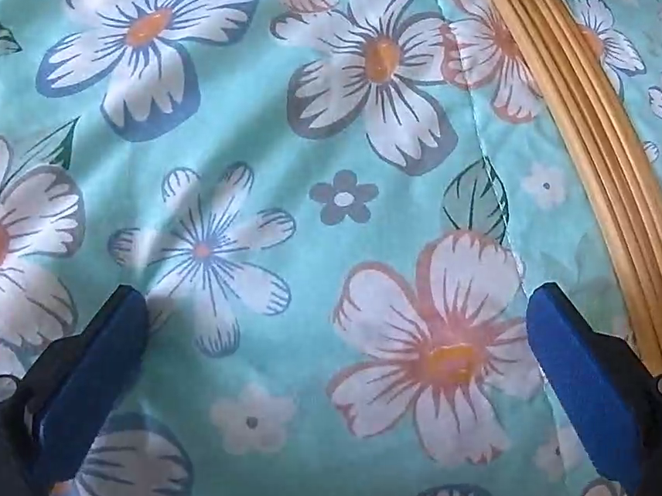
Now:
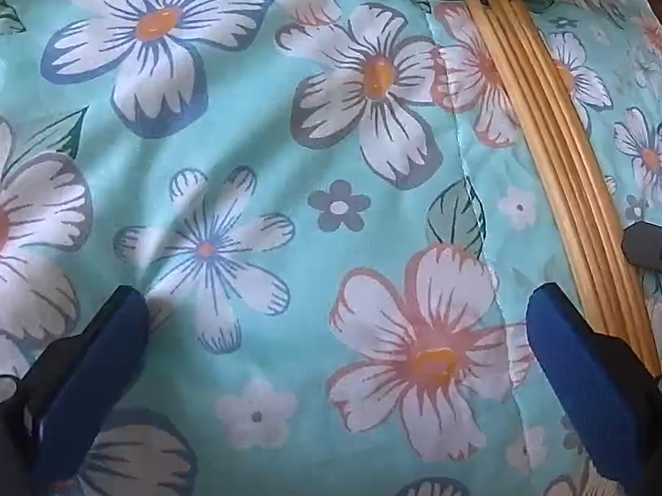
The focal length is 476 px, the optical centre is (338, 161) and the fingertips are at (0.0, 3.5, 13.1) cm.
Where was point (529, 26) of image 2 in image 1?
out of view
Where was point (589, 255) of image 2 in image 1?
[626, 232]
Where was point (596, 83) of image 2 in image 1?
[626, 46]
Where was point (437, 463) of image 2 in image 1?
[455, 468]
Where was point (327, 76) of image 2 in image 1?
[324, 62]
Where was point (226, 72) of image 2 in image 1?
[218, 68]
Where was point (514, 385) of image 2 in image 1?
[544, 381]
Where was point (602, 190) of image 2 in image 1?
[639, 159]
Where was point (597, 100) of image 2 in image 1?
[628, 64]
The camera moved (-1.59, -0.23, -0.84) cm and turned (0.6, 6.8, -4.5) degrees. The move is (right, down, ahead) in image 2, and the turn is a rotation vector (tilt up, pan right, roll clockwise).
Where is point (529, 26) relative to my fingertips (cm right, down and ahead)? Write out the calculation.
Match in image 1: out of view, so can't triangulate
Depth by eye ~ 22.4 cm
Right of the camera ~ 9.8 cm
Down from the camera ~ -6.9 cm
From the fingertips = (right, down, depth) - fingertips = (9.8, -6.9, 22.4) - (0.0, 3.5, 13.1) = (9.8, -10.4, 9.3) cm
Between the fingers? no
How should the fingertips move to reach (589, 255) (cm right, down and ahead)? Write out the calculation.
Match in image 1: (626, 232)
Lens distortion: too large to triangulate
Depth by eye ~ 16.7 cm
Right of the camera ~ 9.9 cm
Down from the camera ~ 3.7 cm
From the fingertips = (right, down, depth) - fingertips = (9.9, 3.7, 16.7) - (0.0, 3.5, 13.1) = (9.9, 0.2, 3.6) cm
Between the fingers? no
